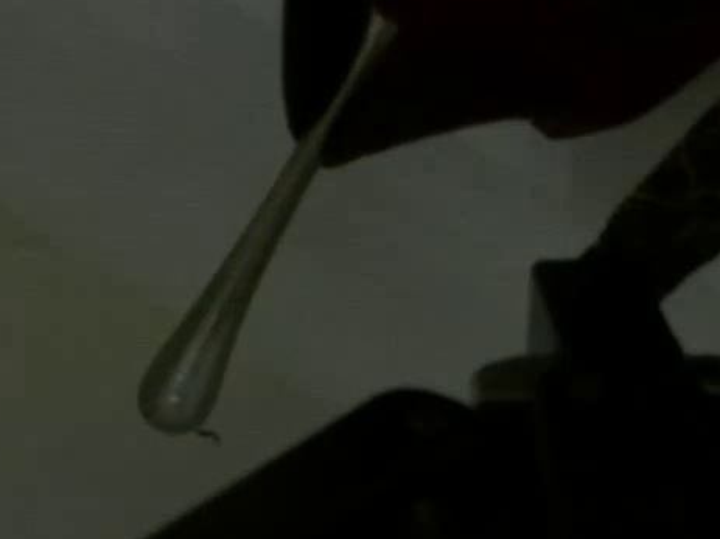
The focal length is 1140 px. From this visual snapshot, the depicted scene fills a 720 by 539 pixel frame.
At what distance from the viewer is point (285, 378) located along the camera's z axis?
231 mm

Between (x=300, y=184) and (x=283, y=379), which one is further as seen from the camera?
(x=283, y=379)

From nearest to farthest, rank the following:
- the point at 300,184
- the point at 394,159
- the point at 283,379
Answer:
the point at 300,184 < the point at 394,159 < the point at 283,379

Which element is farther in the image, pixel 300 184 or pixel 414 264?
pixel 414 264

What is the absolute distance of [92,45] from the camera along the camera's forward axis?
0.660ft

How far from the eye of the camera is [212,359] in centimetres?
16.8

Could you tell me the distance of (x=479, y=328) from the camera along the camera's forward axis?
214mm

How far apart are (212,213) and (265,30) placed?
0.04 metres

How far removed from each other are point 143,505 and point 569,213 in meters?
0.09

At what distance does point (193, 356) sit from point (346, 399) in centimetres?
6.9

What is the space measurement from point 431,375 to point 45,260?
0.08m

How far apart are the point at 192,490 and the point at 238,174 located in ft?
0.19

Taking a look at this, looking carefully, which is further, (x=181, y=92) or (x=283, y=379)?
(x=283, y=379)

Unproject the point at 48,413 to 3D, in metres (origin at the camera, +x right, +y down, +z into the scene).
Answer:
(-0.056, 0.026, 0.209)

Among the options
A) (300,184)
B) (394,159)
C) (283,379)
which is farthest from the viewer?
(283,379)

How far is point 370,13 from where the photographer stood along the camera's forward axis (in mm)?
158

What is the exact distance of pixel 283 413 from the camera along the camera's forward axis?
0.748 feet

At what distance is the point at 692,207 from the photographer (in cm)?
15.2

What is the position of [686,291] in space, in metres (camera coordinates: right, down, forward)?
(0.056, 0.004, 0.196)

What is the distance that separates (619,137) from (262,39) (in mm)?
62

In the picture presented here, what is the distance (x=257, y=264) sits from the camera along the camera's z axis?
16.7 cm

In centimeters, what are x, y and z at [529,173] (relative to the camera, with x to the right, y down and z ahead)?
(2.9, -1.7, 19.3)

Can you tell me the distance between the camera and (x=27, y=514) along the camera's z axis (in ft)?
0.65
